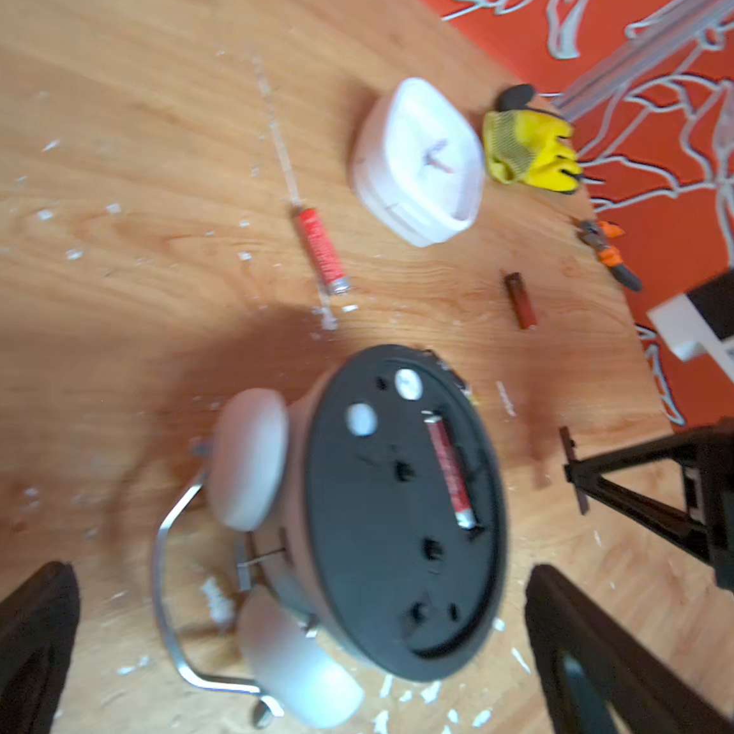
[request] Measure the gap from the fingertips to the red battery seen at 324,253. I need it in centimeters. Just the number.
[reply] 17.9
